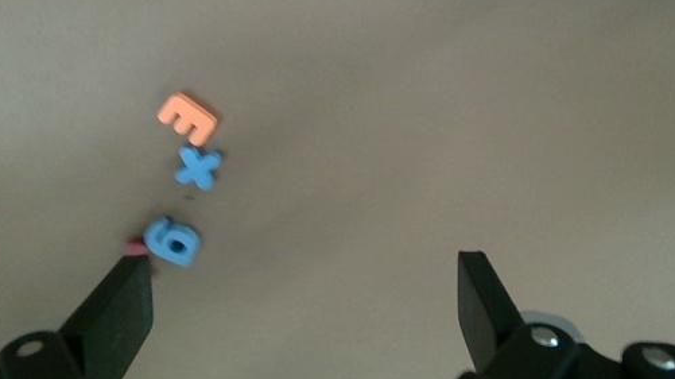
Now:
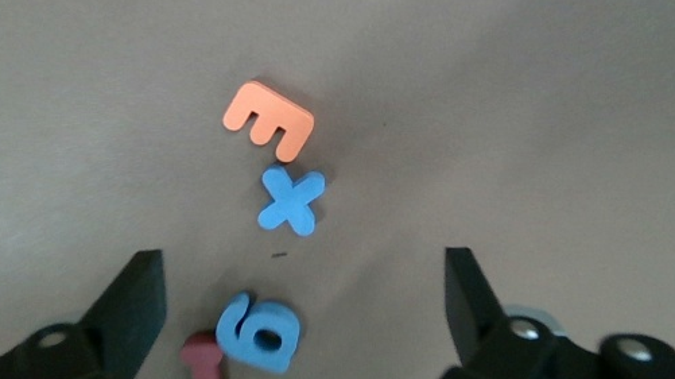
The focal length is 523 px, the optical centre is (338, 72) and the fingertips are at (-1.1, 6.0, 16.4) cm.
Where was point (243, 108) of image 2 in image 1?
[169, 110]
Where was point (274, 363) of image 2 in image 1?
[182, 260]
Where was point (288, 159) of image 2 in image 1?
[198, 144]
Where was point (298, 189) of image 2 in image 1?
[203, 161]
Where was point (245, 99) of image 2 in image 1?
[172, 105]
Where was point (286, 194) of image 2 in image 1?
[194, 163]
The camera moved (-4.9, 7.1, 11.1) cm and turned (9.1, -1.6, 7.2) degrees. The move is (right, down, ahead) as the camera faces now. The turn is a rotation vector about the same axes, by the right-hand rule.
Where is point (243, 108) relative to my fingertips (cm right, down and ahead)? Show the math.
In image 1: (169, 110)
Lens distortion: small
With the camera's turn undone = (169, 110) rotated by (-9.1, 1.6, -7.2) degrees = (192, 215)
Disparity in y = 215 - 108 = 107 px
Pixels from centre = 215 - 72 = 143 px
Depth = (focal length · move down - pixels from centre · move ahead) / disparity = (523 · 7.1 - 143 · 11.1) / 107 = (3713.3 - 1587.3) / 107 = 2126 / 107 = 19.9 cm
Right of the camera = (x - centre x) · depth / focal length = (243 - 338) · 19.9 / 523 = -3.6 cm
Down from the camera = (y - centre y) · depth / focal length = (108 - 72) · 19.9 / 523 = 1.4 cm
From the fingertips = (right, down, depth) - fingertips = (-3.6, 1.4, 19.9) - (-1.1, 6.0, 16.4) = (-2.5, -4.6, 3.5) cm
Between the fingers? no
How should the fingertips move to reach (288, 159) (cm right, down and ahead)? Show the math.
In image 1: (198, 144)
Lens distortion: small
With the camera's turn undone = (198, 144) rotated by (-9.1, 1.6, -7.2) degrees = (224, 247)
Disparity in y = 247 - 159 = 88 px
Pixels from centre = 247 - 72 = 175 px
Depth = (focal length · move down - pixels from centre · move ahead) / disparity = (523 · 7.1 - 175 · 11.1) / 88 = (3713.3 - 1942.5) / 88 = 1770.8 / 88 = 20.1 cm
Right of the camera = (x - centre x) · depth / focal length = (288 - 338) · 20.1 / 523 = -1.9 cm
Down from the camera = (y - centre y) · depth / focal length = (159 - 72) · 20.1 / 523 = 3.3 cm
From the fingertips = (right, down, depth) - fingertips = (-1.9, 3.3, 20.1) - (-1.1, 6.0, 16.4) = (-0.8, -2.7, 3.7) cm
Between the fingers? no
